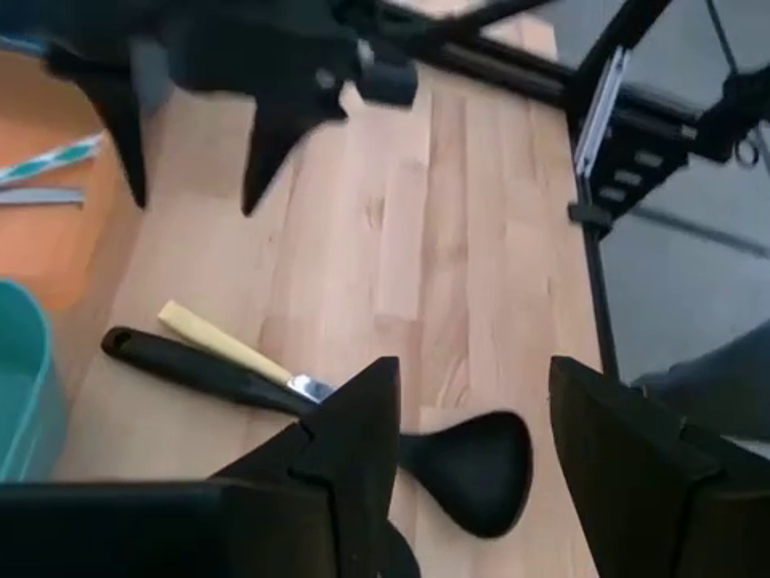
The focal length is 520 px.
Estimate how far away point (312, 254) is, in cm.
47.4
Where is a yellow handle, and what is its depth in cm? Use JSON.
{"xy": [202, 334], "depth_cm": 40.5}
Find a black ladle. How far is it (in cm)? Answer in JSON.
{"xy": [469, 459], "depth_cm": 40.7}
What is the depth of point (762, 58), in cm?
313.3
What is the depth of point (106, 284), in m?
0.397
